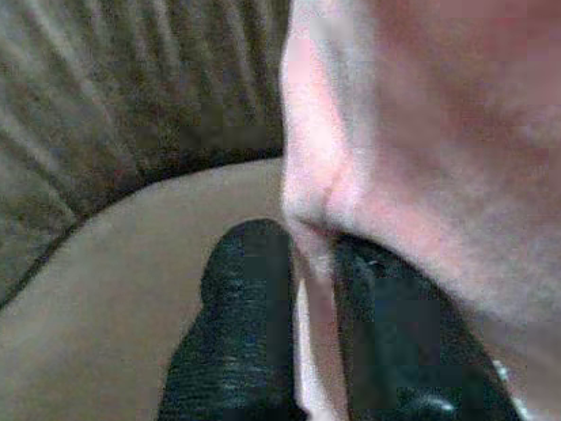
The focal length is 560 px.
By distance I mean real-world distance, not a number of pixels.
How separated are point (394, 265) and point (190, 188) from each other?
519 mm

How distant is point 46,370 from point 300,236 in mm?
397

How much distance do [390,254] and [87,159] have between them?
1.675 ft

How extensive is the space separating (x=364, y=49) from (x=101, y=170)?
0.523m

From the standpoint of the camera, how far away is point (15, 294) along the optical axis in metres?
0.500

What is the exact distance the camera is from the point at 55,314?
0.469 meters

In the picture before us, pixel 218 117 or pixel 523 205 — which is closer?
pixel 523 205

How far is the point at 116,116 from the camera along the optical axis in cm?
53.8

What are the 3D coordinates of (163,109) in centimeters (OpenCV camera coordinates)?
(-11.6, -10.0, 54.9)

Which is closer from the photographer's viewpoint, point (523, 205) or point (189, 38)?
point (523, 205)

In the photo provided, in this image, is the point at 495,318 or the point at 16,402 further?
the point at 16,402

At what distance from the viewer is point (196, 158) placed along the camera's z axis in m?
0.589

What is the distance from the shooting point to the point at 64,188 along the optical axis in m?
0.532

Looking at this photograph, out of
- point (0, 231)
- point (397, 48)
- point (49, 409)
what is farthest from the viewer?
point (0, 231)

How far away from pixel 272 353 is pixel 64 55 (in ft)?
1.634

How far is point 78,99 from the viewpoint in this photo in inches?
20.19

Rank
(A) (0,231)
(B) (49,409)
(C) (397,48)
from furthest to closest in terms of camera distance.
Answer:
(A) (0,231) > (B) (49,409) > (C) (397,48)

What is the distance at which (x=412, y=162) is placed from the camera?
0.071m

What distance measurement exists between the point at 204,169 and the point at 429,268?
0.540m

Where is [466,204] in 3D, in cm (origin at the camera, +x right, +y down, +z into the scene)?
(2.3, -0.1, 6.9)

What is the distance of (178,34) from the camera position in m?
0.515

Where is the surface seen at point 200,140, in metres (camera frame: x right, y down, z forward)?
(-0.084, -0.073, 0.576)

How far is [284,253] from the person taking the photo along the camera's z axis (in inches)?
3.09
